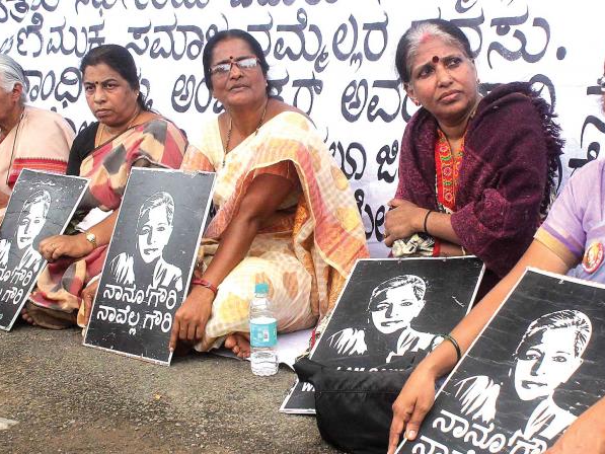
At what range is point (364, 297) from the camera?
3.51 m

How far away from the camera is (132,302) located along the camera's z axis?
4.34 meters

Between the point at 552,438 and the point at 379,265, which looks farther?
the point at 379,265

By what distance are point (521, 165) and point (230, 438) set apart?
58.6 inches

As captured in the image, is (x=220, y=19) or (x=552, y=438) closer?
(x=552, y=438)

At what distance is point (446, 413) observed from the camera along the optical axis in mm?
2562

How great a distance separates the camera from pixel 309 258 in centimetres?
449

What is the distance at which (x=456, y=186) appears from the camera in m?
3.60

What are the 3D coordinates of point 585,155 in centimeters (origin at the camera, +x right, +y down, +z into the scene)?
(129, -33, 402)

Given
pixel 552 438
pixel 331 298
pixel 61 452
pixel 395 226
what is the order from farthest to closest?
pixel 331 298 > pixel 395 226 > pixel 61 452 > pixel 552 438

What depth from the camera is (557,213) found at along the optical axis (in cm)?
281

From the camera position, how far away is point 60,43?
6.46 metres

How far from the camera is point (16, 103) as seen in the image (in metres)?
5.98

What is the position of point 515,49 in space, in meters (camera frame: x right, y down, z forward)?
(1.01, -0.85, 4.21)

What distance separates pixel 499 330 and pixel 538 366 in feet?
0.62

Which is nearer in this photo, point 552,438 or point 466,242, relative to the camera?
point 552,438

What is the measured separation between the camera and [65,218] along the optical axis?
4.95 metres

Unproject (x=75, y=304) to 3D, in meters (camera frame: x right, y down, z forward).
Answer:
(-1.22, 0.42, 4.79)

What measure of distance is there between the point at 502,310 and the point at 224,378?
163cm

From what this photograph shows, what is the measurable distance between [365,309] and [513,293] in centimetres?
86

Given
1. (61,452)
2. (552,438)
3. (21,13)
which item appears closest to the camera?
(552,438)

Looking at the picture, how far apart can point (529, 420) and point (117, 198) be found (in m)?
3.15

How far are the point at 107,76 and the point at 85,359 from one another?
1.70m
